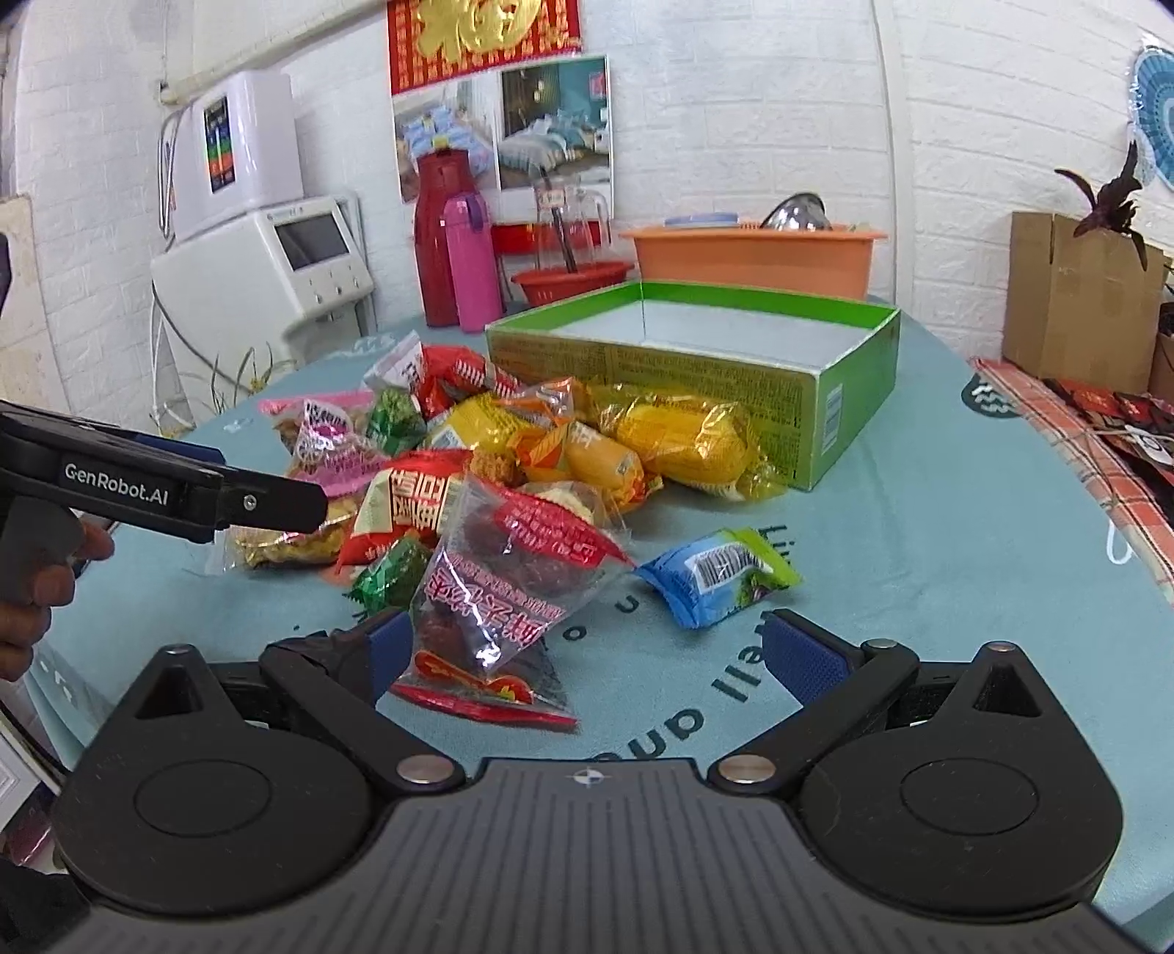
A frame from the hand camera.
[request] After rotating the frame by 180°, which direction from the blue-and-green packet at pixel <716, 577>, right or left, would you look to find the pink flask at pixel <474, 260>?
[reply] Right
[request] Would tapping the open green cardboard box at pixel <822, 411> from the left move it closer to the middle of the image?
[reply] No
[request] Which side should I shove the pale blue cloth at pixel <918, 514> from, left or right, so it slides out of the frame across the more distant side edge?
[reply] Right
[request] To line the pink flask at pixel <474, 260> up horizontally with the blue-and-green packet at pixel <716, 577> in the image, which way should it not slide, left or right?
[reply] Left
